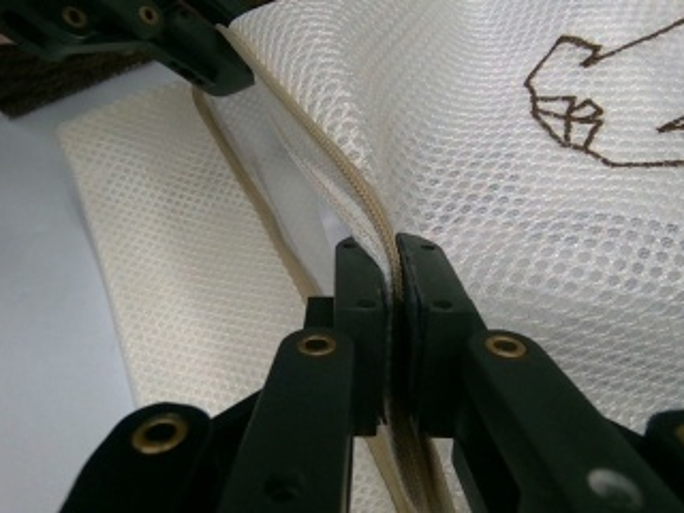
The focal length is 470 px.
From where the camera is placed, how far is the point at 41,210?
233 millimetres

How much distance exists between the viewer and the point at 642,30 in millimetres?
243

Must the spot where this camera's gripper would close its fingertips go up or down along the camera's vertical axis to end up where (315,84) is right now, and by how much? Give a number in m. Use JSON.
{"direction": "up", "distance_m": 0.065}

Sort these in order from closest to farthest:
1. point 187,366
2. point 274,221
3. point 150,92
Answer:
point 187,366 < point 274,221 < point 150,92

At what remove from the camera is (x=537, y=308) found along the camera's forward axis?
17.6 cm

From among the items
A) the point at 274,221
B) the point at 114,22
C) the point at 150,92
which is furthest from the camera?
the point at 150,92

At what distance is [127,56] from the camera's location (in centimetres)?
26.7

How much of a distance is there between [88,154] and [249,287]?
0.377ft

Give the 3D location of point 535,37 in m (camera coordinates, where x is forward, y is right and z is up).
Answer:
(0.246, 0.104, 0.117)

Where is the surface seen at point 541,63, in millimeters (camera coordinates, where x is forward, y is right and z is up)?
(239, 104, 100)

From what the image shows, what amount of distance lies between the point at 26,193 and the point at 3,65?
6.9 cm

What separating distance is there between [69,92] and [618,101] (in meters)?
0.295

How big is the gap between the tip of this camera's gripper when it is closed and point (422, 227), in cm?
8.4

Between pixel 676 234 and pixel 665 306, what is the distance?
0.032 m

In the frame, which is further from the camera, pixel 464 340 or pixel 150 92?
pixel 150 92

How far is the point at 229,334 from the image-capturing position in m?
0.200

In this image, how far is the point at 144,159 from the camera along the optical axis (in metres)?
0.238

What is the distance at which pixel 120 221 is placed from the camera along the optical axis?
0.730 ft

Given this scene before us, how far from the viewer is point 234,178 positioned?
0.769 ft

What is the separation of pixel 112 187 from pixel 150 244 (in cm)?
4.0

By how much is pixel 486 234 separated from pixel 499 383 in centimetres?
13.5

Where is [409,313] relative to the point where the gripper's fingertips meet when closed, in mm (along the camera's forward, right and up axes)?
(-24, 4, -4)

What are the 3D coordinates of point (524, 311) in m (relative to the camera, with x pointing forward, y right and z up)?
(0.176, 0.069, -0.021)

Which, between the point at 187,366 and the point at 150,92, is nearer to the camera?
the point at 187,366

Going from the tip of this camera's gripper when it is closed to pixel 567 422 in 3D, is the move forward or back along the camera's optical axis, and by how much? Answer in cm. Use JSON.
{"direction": "back", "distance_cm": 5.5}

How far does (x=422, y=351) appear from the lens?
0.264ft

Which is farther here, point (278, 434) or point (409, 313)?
point (409, 313)
